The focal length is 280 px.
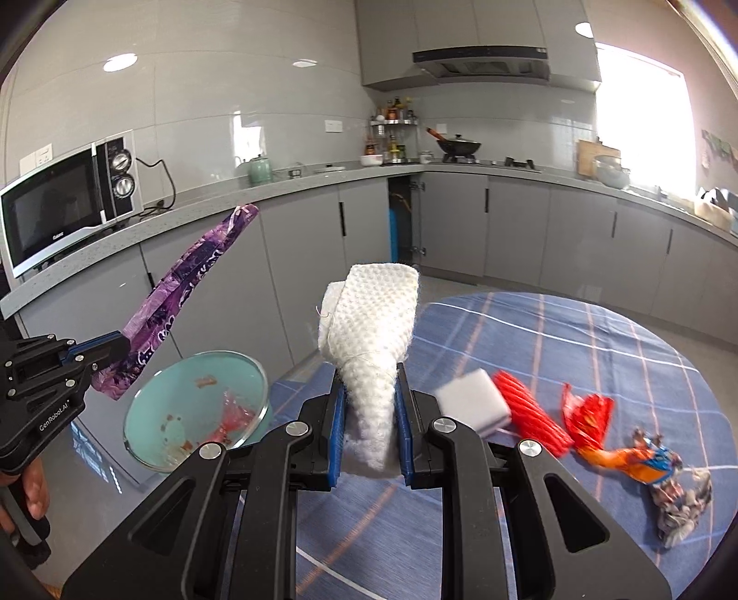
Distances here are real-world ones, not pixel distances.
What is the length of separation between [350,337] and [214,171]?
1.42 meters

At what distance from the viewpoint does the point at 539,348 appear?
325mm

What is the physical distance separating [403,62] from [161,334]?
7.411ft

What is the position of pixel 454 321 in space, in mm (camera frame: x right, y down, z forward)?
(126, 25, 390)

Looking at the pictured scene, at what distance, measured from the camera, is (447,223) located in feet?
5.67

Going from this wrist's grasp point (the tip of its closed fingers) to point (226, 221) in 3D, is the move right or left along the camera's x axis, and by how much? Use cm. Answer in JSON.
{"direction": "left", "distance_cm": 11.4}

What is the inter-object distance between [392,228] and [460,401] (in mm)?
1564

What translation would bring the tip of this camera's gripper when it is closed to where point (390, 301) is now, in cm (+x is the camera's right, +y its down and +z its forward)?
(1.1, -3.7, 0.6)

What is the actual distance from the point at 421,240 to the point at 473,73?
1.41 m

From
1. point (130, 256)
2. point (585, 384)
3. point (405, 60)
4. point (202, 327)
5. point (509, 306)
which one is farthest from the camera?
point (405, 60)

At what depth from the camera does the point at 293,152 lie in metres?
1.49

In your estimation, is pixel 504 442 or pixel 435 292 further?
pixel 435 292

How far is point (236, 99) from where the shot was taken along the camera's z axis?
3.539 feet

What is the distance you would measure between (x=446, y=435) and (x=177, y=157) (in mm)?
1426

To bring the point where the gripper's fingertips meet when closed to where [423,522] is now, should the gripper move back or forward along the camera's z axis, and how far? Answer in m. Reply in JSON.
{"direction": "forward", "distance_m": 0.032}

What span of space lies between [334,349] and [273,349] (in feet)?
3.15

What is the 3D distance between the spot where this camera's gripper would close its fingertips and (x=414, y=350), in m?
0.22

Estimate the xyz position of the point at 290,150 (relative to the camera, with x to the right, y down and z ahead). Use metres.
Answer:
(-0.441, -0.902, 1.474)

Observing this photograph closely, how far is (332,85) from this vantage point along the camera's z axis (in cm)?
154.9

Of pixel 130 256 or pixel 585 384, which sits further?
pixel 130 256

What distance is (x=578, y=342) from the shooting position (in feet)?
1.05

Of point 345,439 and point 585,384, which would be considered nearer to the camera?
point 345,439

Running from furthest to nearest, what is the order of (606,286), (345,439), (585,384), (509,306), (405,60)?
(405,60) → (606,286) → (509,306) → (585,384) → (345,439)

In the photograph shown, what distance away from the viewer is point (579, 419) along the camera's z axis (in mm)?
193

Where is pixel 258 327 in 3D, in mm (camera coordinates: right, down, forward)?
(-366, 84, 928)

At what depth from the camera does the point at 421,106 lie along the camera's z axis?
1.90 m

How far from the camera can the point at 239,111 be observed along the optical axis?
1.12 metres
